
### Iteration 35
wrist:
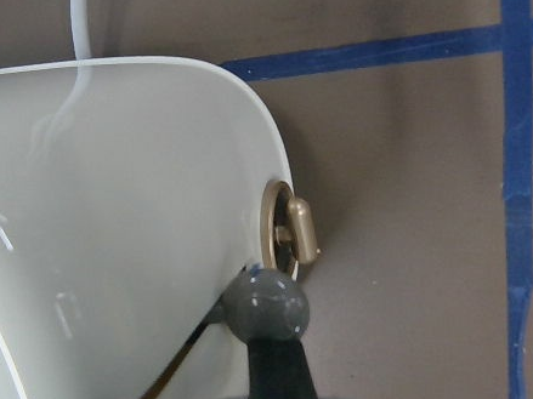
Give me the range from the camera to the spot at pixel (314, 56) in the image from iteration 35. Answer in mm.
approx. 229 millimeters

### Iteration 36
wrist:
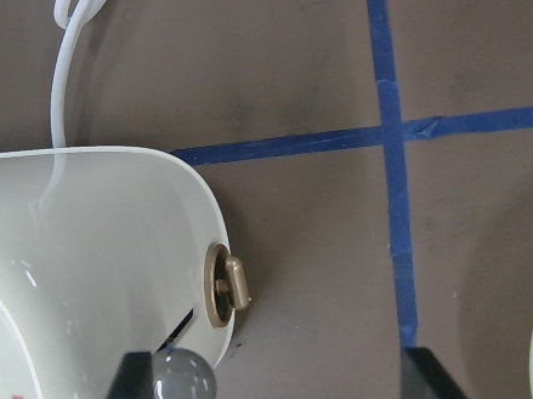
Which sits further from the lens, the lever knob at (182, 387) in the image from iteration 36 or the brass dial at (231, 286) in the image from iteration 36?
the brass dial
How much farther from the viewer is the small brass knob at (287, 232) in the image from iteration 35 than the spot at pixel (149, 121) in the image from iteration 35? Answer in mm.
approx. 49 millimeters

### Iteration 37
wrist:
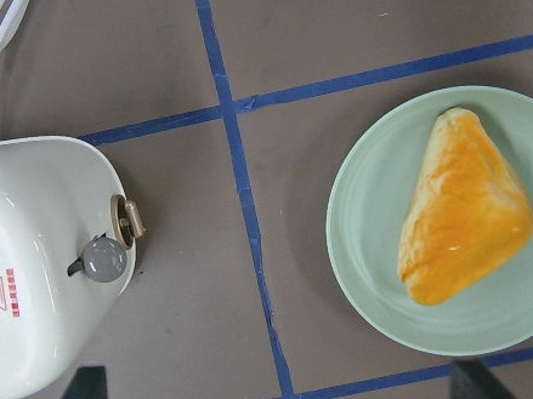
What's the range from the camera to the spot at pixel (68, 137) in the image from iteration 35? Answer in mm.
approx. 139 millimeters
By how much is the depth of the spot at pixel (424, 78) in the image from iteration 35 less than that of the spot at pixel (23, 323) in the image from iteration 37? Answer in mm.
56 millimeters
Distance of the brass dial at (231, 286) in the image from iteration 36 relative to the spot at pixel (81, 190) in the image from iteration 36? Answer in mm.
approx. 92 millimeters
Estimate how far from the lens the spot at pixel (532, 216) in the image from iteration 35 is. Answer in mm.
approx. 226 millimeters
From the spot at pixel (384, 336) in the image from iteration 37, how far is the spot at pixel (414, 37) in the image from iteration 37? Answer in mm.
approx. 231 millimeters
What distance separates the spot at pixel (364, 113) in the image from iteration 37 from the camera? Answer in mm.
approx. 420 millimeters
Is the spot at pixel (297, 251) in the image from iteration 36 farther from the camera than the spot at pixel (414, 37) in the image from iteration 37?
no
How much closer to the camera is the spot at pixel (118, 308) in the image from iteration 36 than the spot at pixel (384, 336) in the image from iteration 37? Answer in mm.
272 millimeters
